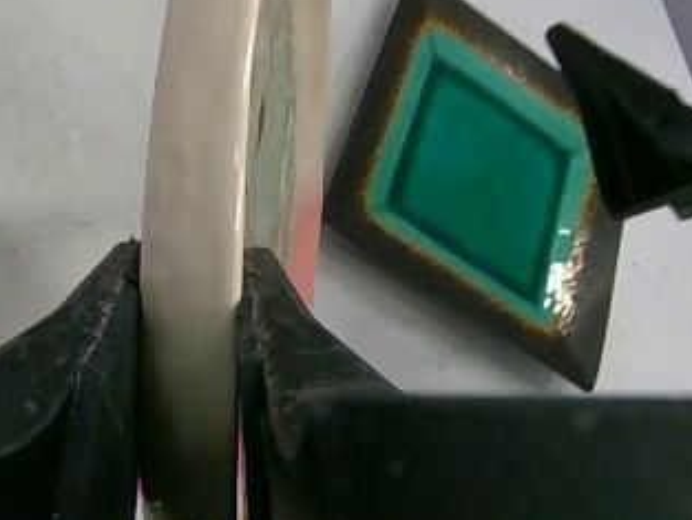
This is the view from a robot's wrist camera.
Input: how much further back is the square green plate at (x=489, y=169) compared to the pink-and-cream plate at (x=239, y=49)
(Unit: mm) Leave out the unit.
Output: 459
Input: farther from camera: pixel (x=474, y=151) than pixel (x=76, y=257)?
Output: Yes
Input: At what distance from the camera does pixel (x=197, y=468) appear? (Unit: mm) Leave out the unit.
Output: 118
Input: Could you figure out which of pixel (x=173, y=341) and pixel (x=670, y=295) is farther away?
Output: pixel (x=670, y=295)
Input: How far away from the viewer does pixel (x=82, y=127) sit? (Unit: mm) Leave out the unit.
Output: 431
